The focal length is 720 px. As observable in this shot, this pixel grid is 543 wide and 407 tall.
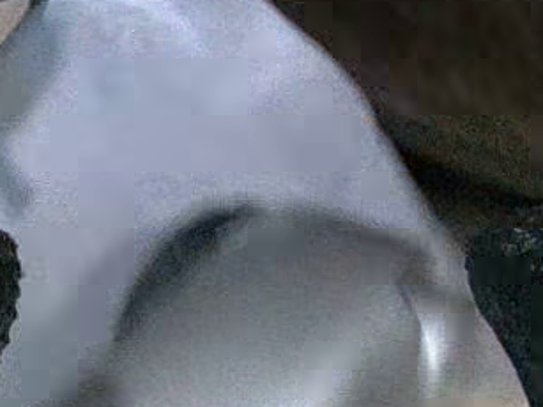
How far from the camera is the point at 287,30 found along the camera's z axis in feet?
1.08

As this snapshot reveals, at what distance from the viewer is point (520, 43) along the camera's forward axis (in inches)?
11.76

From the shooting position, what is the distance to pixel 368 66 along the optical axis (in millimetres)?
352

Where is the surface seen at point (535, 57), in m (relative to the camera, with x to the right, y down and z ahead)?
(0.105, -0.059, 0.301)

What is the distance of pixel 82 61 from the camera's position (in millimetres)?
309

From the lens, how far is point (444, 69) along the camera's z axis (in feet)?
1.08

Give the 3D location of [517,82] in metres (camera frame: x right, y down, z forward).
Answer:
(0.103, -0.051, 0.315)

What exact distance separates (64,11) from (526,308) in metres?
0.27

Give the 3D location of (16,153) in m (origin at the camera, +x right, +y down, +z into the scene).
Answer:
(-0.113, -0.022, 0.307)

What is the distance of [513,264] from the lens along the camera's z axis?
9.3 cm

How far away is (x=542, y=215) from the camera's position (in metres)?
0.09

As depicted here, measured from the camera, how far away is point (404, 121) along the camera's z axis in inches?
14.68

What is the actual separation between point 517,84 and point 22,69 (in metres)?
0.21

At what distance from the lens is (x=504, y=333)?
0.325ft
